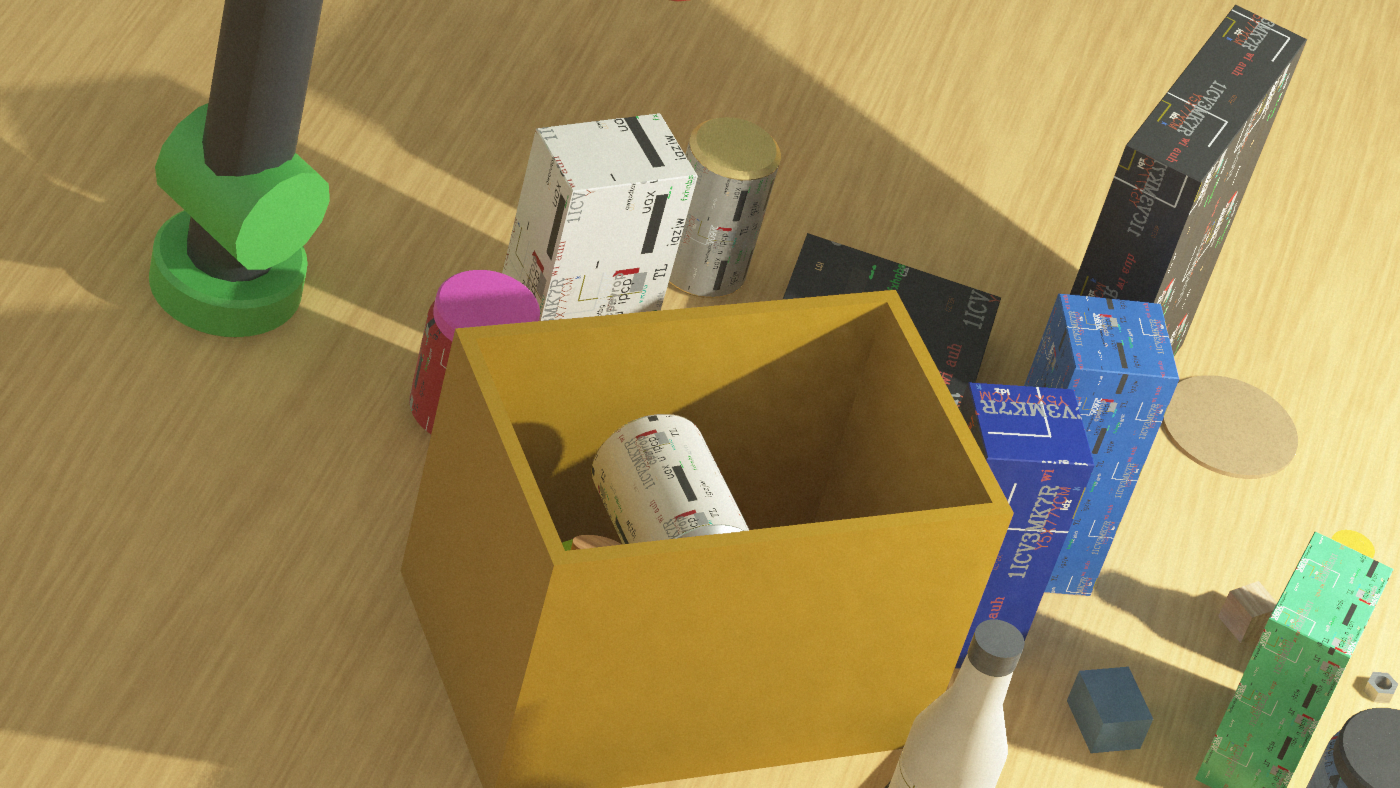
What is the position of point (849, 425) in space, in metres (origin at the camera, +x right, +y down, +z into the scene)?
(0.099, 0.021, 2.489)

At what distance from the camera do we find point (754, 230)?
2.686m

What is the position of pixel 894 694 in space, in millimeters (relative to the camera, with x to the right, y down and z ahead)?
(124, 191, 2396)

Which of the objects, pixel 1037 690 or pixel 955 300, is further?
pixel 955 300

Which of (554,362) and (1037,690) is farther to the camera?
(1037,690)

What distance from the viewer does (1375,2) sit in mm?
3165

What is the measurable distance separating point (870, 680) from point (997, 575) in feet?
0.411

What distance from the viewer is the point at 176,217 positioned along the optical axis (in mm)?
2610

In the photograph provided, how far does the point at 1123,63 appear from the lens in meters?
3.029

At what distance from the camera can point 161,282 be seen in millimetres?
2577

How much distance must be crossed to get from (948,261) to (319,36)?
0.503 metres

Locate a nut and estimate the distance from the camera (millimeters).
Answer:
(1382,682), 2574 millimeters

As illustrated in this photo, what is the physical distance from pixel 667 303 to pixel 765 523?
23.5 cm

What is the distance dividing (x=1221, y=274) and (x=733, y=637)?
0.720 m

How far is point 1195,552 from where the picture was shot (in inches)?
103.73

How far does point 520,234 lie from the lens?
8.512 ft

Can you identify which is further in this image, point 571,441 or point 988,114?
point 988,114

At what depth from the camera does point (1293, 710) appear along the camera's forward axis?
2406mm
